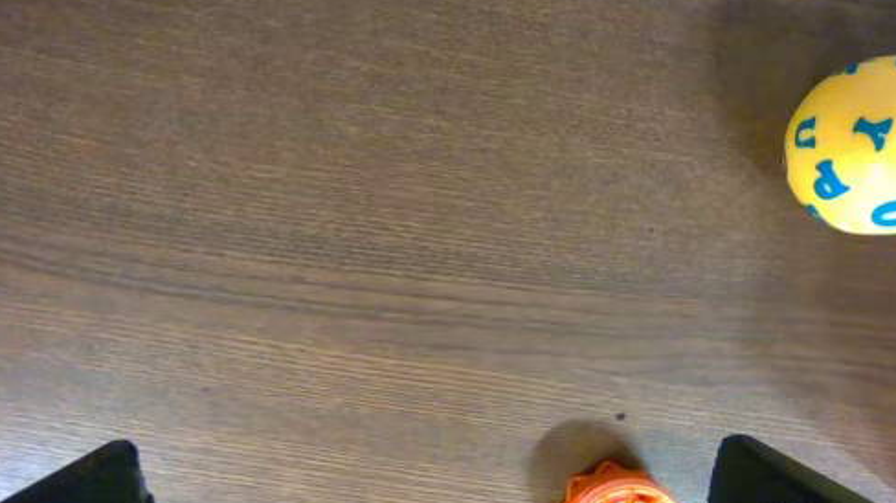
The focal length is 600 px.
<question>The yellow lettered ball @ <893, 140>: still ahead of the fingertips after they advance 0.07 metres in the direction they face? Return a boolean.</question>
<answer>true</answer>
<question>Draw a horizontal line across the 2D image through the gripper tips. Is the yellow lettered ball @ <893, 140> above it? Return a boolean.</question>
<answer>true</answer>
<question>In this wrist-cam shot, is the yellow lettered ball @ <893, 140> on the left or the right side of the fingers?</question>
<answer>right</answer>
